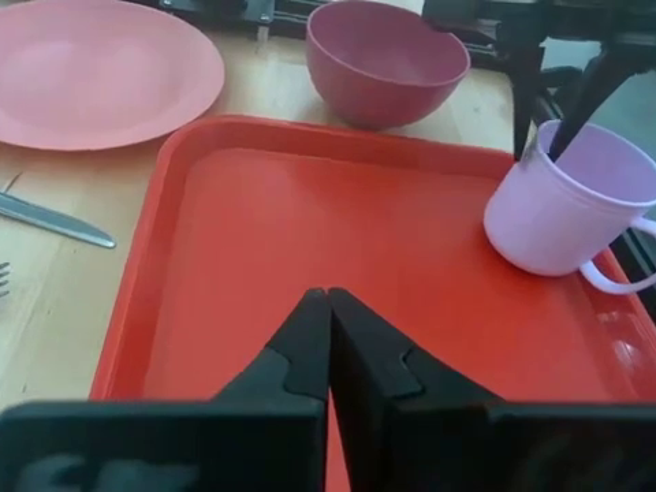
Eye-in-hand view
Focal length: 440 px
Measure the spot at pixel (62, 93) to the spot at pixel (145, 112), straight line. [cm]
7.6 centimetres
What's the depth of the spot at pixel (612, 237) in this frame (cm)?
31.7 centimetres
How far does the spot at pixel (612, 237) sit from the spot at pixel (402, 172) (cm)?
16.4 centimetres
